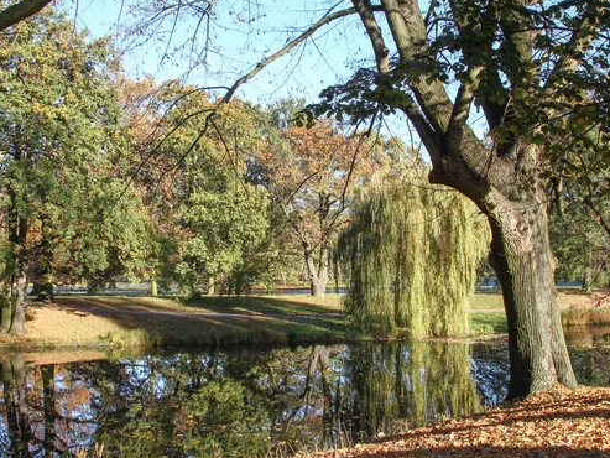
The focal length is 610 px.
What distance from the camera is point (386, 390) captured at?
12898 mm

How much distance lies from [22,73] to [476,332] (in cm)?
1666

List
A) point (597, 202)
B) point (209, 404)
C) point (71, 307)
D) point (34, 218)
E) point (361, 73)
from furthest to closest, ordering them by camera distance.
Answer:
point (71, 307), point (34, 218), point (209, 404), point (597, 202), point (361, 73)

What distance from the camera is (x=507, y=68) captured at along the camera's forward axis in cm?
471

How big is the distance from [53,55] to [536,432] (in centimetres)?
1681

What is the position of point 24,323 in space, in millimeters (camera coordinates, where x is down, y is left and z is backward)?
(3068, 9102, -19557)

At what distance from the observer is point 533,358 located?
6.07 meters

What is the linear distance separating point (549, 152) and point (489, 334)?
17372mm

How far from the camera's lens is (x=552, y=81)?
4630 millimetres

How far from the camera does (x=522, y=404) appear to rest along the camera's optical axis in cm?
595

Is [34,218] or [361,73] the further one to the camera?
[34,218]

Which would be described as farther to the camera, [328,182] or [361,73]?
[328,182]

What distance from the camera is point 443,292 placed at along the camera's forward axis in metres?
19.1

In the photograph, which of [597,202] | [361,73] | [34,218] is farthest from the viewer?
[34,218]

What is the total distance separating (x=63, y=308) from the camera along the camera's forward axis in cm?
2278

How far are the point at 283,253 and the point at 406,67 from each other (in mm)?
26361

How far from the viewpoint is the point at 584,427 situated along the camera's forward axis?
5.01 metres

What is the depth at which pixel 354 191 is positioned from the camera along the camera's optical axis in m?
21.3

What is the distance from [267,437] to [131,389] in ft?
17.0

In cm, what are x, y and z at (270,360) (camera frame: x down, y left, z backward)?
(374, 98, -1716)

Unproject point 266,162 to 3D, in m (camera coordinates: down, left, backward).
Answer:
(-3.15, 1.83, -28.90)

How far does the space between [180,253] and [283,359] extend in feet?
34.1
